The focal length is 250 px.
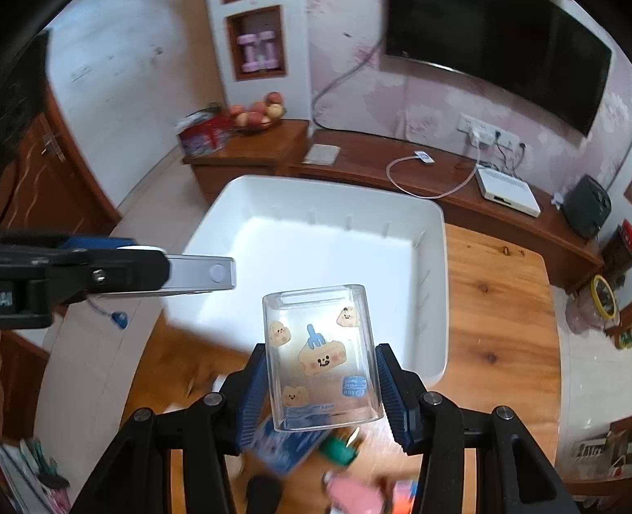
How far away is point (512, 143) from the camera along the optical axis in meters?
0.869

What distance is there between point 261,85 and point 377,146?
0.626 metres

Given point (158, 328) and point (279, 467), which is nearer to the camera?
point (279, 467)

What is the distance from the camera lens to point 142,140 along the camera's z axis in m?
1.521

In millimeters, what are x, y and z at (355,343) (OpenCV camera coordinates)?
(15, 33, 94)

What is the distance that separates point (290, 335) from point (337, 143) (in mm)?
1176

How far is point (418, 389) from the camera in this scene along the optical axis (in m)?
0.072

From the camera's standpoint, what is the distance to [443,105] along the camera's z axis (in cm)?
90.4

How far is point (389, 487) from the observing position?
0.162 meters

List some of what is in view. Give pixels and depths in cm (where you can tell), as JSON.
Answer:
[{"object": "brown wooden worktop", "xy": [500, 306], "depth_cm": 30.3}, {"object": "clear box", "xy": [320, 356]}]

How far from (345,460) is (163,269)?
0.228 metres

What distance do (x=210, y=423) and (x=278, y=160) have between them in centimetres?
91.9

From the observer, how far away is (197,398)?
25.2 centimetres

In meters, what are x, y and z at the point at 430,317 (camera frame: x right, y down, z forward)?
(0.129, 0.066, 0.258)

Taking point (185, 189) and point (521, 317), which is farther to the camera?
point (185, 189)

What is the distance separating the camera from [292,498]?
180mm

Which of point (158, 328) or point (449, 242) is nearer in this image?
point (158, 328)

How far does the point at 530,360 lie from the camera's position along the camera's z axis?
246 millimetres
